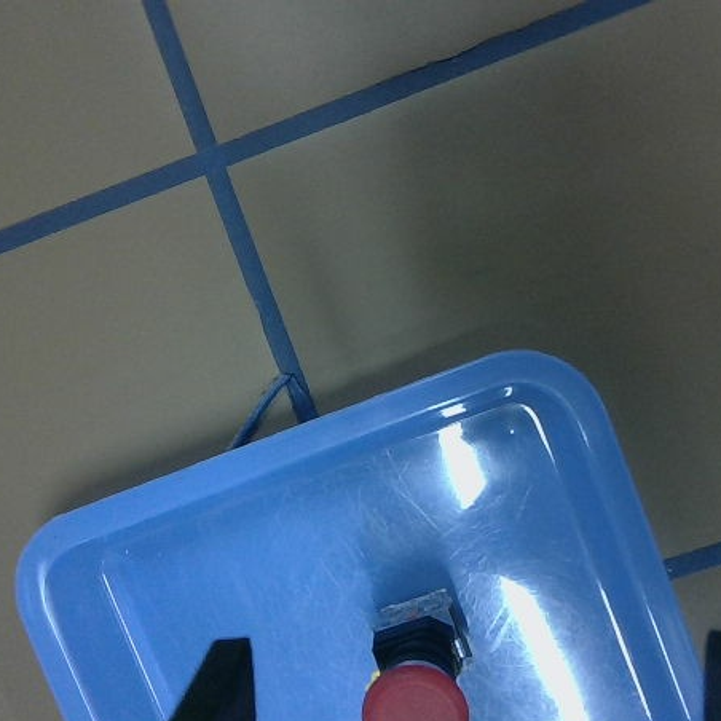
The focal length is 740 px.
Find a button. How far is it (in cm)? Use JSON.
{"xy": [417, 709], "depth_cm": 25.8}
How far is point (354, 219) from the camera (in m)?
0.320
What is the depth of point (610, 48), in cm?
30.7
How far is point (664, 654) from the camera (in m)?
0.308
